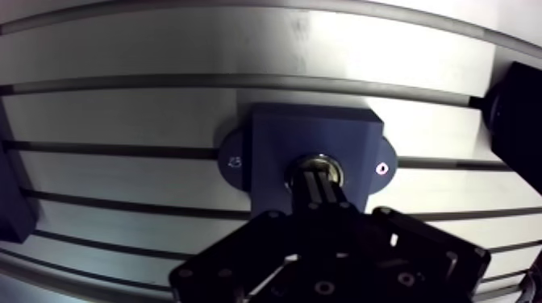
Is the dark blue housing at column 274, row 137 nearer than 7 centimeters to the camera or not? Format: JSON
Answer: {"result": false}
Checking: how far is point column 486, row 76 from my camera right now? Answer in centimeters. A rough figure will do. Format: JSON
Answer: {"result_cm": 17}
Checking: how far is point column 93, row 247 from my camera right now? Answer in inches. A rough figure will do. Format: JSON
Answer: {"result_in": 10}
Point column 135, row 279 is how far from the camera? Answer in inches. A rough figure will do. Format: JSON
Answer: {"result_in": 11}
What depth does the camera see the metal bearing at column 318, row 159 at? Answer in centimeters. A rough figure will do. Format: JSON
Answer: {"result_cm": 17}
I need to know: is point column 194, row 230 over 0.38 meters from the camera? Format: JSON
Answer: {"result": false}
